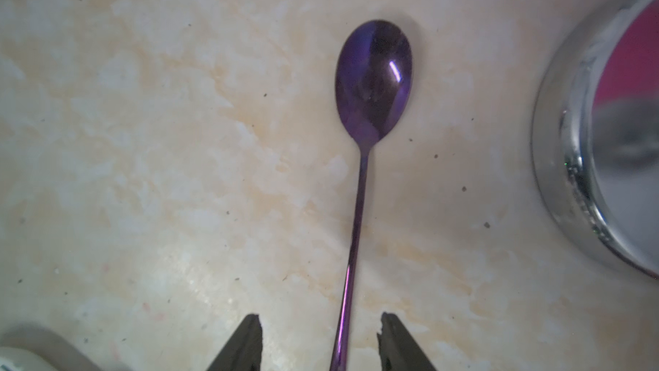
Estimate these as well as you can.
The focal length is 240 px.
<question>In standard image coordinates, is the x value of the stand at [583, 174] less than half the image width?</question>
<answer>No.</answer>
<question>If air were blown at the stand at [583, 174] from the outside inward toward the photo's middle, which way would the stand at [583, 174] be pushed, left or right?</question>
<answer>Left.</answer>
